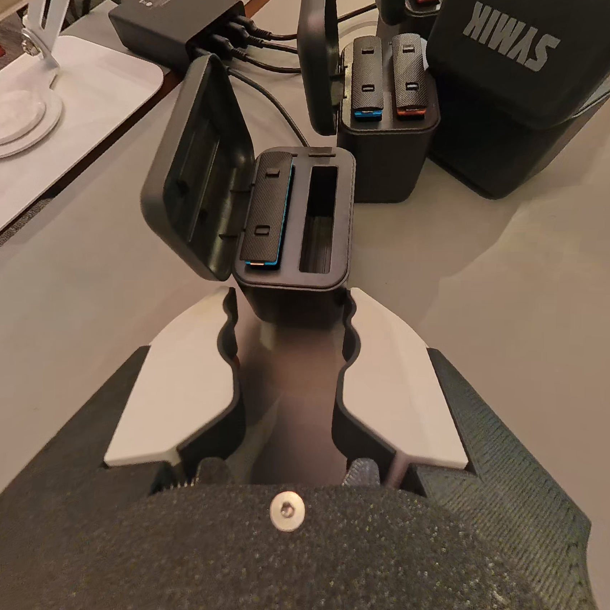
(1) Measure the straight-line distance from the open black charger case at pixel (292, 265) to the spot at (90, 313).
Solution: 135mm
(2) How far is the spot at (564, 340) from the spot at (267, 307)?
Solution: 145mm
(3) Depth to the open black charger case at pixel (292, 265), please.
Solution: 114mm
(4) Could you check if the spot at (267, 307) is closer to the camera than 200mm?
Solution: yes
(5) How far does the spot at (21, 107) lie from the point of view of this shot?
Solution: 229mm
